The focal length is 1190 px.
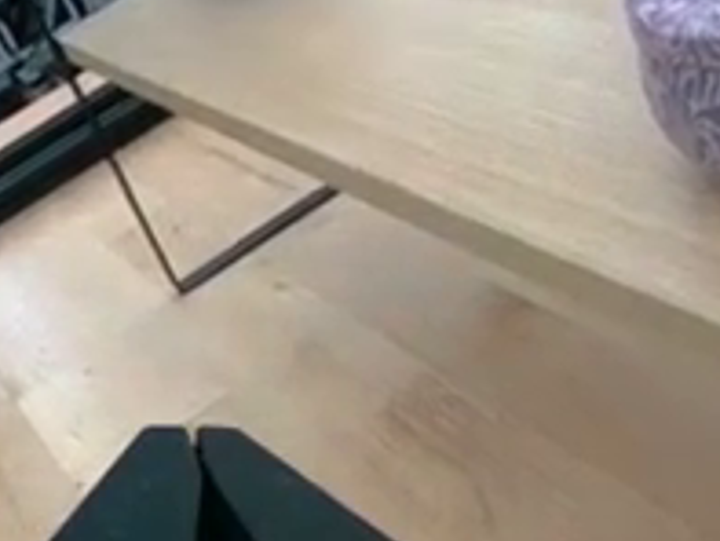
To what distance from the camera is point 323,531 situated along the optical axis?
3.28 inches

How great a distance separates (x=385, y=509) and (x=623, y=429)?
8.2 cm

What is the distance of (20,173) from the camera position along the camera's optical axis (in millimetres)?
774

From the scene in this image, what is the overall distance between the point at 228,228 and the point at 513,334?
0.206 m

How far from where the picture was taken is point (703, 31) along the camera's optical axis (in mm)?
225

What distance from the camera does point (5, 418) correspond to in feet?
1.837

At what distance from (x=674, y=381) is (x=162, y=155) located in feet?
1.342

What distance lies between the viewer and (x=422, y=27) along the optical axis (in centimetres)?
37.4

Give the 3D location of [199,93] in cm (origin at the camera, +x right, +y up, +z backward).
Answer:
(-5.5, 6.0, -40.0)

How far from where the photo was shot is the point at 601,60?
313 millimetres

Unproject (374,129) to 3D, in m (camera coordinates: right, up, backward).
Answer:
(0.002, 0.038, -0.330)

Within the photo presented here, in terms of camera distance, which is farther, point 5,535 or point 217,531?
point 5,535

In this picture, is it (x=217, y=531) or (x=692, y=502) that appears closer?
(x=217, y=531)

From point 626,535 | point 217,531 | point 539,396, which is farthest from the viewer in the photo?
point 539,396

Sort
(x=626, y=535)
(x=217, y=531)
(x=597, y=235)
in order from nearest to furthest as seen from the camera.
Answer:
(x=217, y=531), (x=597, y=235), (x=626, y=535)

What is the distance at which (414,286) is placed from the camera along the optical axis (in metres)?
0.534

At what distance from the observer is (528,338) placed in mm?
478

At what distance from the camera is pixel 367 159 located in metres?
0.317

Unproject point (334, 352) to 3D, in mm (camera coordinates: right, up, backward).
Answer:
(-13, -35, -515)

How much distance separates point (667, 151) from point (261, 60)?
17.0 centimetres

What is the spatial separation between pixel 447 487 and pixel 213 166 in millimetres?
336

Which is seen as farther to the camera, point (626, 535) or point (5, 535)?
point (5, 535)

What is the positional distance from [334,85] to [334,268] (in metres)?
0.214
